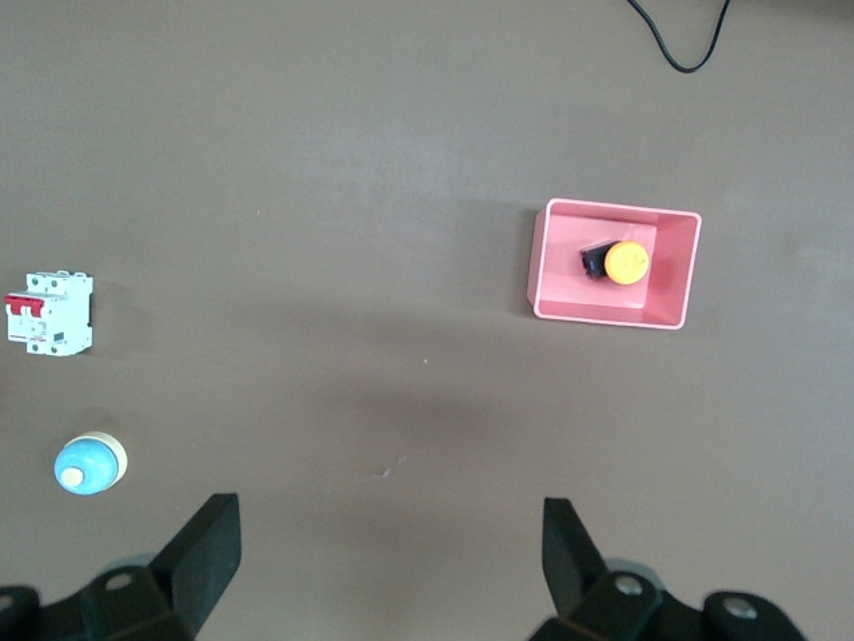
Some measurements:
> Please tell me the depth of the yellow button at x=627, y=259 as seen from the camera.
45.8cm
> Estimate the sideways and vertical offset of the yellow button at x=627, y=259 from the gripper's line of sight.
right by 18.9cm and up by 8.1cm
